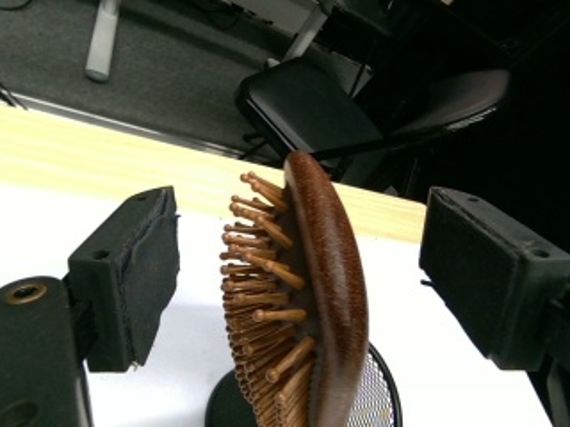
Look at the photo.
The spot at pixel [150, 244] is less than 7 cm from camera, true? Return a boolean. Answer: false
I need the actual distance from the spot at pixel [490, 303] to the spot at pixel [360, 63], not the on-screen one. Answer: around 235.3 cm
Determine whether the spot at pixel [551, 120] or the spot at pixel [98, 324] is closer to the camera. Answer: the spot at pixel [98, 324]
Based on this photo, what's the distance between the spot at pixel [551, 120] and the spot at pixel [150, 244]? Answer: around 140.9 cm
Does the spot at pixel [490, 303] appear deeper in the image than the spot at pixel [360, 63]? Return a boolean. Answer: false
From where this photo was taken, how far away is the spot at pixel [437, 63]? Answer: around 120.3 cm
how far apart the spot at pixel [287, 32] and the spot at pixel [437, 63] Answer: around 116.5 cm
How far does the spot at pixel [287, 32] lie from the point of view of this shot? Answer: around 213.2 cm
